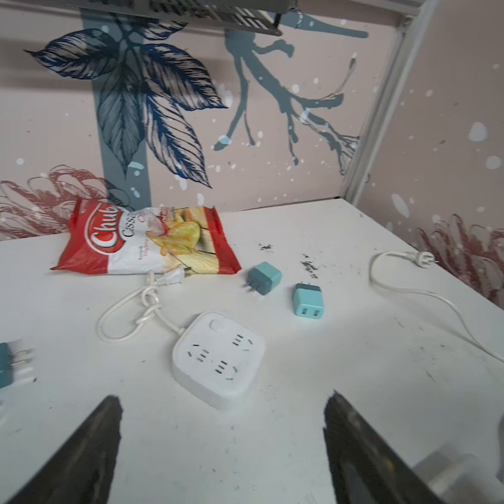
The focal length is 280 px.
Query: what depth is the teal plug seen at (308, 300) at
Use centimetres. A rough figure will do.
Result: It's 43 centimetres away.
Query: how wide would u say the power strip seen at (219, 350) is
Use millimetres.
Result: I'd say 97 millimetres.
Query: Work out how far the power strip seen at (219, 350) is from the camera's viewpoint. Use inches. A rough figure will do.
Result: I'd say 13 inches.
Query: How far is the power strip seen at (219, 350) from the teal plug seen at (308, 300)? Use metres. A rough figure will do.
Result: It's about 0.17 metres.
